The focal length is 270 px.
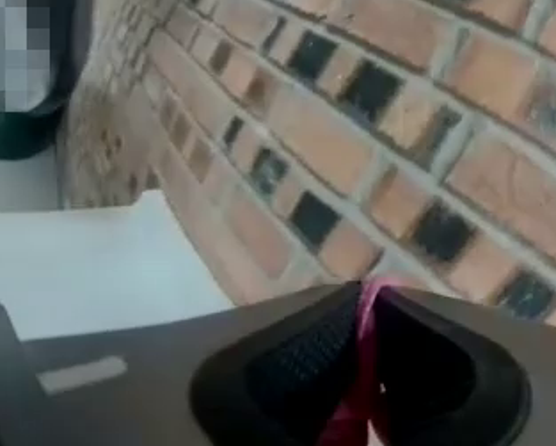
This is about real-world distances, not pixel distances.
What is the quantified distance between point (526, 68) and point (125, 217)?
490mm

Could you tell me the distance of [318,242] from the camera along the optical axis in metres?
0.245

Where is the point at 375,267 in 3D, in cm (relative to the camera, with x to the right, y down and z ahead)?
(7.7, 3.8, 21.1)

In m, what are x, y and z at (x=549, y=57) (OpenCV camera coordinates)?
(0.170, -0.102, 0.091)

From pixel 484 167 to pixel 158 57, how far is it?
1.757 feet

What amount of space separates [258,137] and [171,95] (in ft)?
0.739

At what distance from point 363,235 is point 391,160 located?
6.6 cm

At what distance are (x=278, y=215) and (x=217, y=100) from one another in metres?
0.169

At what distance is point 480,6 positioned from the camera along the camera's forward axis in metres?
0.112

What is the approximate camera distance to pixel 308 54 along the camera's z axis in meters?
0.222

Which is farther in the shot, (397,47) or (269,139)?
(269,139)

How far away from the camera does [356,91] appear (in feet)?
0.642

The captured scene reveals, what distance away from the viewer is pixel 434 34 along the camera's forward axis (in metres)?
0.142

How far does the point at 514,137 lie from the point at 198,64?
393 millimetres

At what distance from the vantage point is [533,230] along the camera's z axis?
0.409 feet

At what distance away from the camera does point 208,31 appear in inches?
13.00

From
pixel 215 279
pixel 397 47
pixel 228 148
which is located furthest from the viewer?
pixel 215 279

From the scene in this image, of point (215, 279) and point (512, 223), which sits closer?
point (512, 223)

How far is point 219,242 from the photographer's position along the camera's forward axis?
0.349m

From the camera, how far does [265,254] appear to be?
295 millimetres

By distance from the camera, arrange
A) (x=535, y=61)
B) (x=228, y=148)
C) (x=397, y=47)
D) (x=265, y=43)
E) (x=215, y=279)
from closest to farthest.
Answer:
1. (x=535, y=61)
2. (x=397, y=47)
3. (x=265, y=43)
4. (x=228, y=148)
5. (x=215, y=279)

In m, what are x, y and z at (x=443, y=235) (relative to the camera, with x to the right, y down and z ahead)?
(0.115, 0.014, 0.169)
